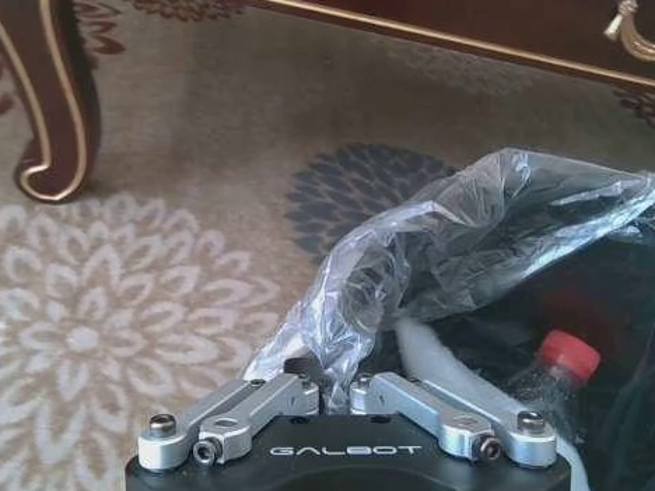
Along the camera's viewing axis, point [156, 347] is 23 inches out.
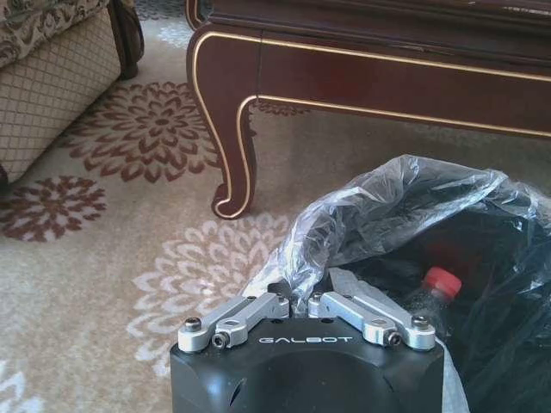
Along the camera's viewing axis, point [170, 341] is 23 inches out.
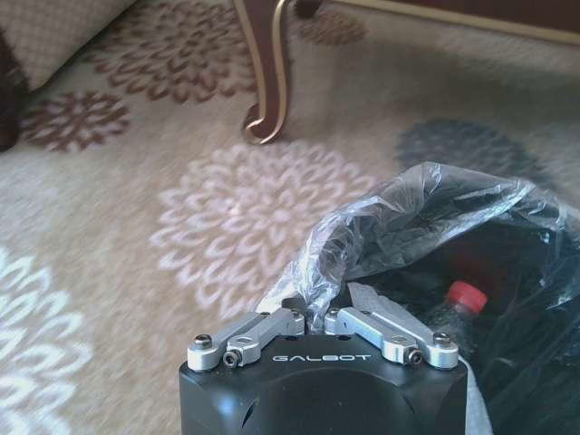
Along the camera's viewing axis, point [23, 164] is 26 inches out.
